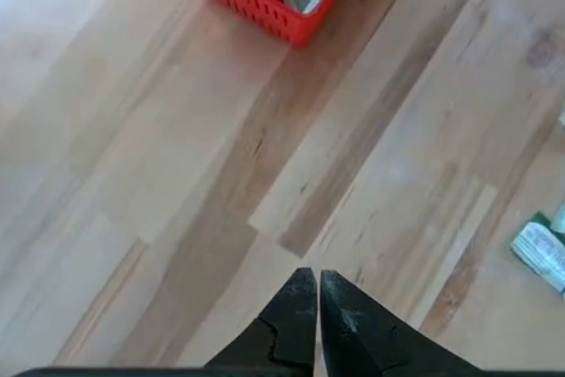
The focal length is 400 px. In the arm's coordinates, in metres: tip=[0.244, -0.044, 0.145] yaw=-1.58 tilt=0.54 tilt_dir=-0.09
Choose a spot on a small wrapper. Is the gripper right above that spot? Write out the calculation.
Small wrapper: at (542, 248)
Where the gripper would land: (290, 296)
Offset right in the picture: about 0.167 m
Offset up in the picture: about 0.031 m
Picture right, in the arm's axes = (cos(yaw), sin(yaw)) = (cos(-1.58), sin(-1.58)) = (-0.009, -1.000)
Picture up, in the arm's axes = (-sin(yaw), cos(yaw)) = (1.000, -0.009)
Move = offset right * picture right + offset up * picture up = 0.167 * (-0.009, -1.000) + 0.031 * (1.000, -0.009) = (0.029, -0.167) m
Target = tip + move = (0.244, -0.044) + (0.029, -0.167) = (0.273, -0.211) m
Length of the move = sqrt(0.029^2 + (-0.167)^2) = 0.169 m
Lined up (within 0.02 m)? 0.169 >= 0.02, so no
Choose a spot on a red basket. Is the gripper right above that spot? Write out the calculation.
Red basket: at (294, 26)
Where the gripper would land: (290, 296)
Offset right in the picture: about 0.000 m
Offset up in the picture: about 0.167 m
Picture right, in the arm's axes = (cos(yaw), sin(yaw)) = (cos(-1.58), sin(-1.58)) = (-0.009, -1.000)
Picture up, in the arm's axes = (-sin(yaw), cos(yaw)) = (1.000, -0.009)
Move = offset right * picture right + offset up * picture up = 0.000 * (-0.009, -1.000) + 0.167 * (1.000, -0.009) = (0.167, -0.002) m
Target = tip + move = (0.244, -0.044) + (0.167, -0.002) = (0.411, -0.046) m
Length of the move = sqrt(0.167^2 + (-0.002)^2) = 0.167 m
Lined up (within 0.02 m)? 0.167 >= 0.02, so no
